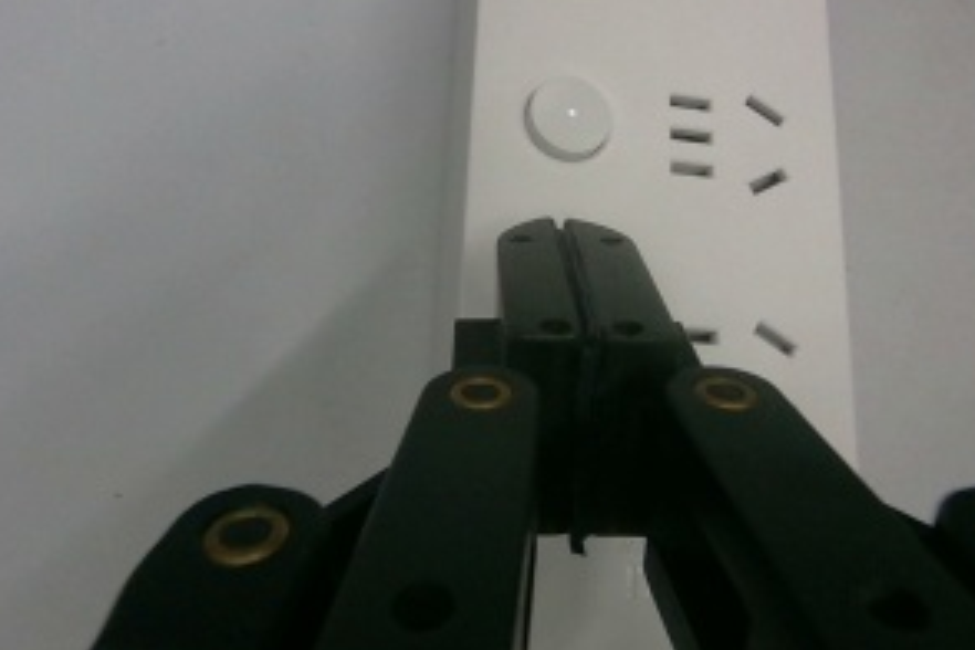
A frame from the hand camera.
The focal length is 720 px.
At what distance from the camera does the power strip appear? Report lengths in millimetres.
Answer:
128 millimetres.
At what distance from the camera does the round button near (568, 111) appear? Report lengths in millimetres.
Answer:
124 millimetres.
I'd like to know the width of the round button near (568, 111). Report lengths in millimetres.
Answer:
14 millimetres.
